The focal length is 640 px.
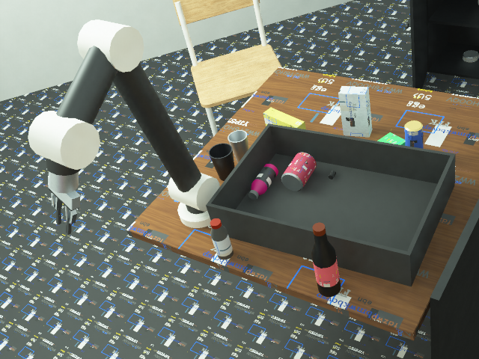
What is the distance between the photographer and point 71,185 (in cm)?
147.4

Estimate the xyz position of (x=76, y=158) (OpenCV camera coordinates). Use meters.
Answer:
(-0.356, -0.047, 1.398)

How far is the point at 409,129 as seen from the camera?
1.894 meters

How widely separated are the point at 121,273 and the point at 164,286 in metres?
0.244

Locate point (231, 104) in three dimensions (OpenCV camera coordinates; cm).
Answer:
(-4.7, -45.3, 384.7)

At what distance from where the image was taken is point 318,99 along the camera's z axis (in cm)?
234.1

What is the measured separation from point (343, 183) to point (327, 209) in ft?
0.395

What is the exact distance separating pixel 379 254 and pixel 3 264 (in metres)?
2.211

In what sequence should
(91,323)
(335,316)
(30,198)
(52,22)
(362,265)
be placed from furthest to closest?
(52,22)
(30,198)
(91,323)
(335,316)
(362,265)

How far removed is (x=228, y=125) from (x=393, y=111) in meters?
0.586

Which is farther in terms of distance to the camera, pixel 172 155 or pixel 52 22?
pixel 52 22

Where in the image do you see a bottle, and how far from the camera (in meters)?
(263, 181), 1.984 meters

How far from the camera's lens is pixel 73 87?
1.444 meters

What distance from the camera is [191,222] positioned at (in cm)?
194.1

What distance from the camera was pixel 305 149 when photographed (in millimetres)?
2062

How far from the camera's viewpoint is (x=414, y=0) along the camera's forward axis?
3079mm

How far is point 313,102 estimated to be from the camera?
232.9cm

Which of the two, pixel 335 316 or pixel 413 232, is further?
pixel 335 316
